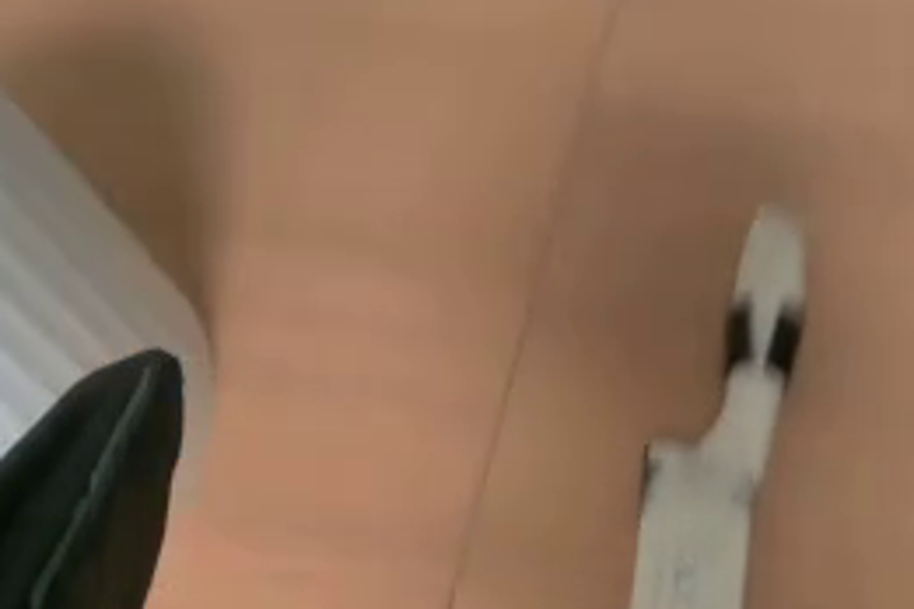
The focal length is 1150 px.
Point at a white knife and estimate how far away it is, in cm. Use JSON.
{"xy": [698, 484], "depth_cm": 46.4}
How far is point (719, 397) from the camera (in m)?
0.493
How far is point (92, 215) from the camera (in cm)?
42.8
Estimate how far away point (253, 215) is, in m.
0.568
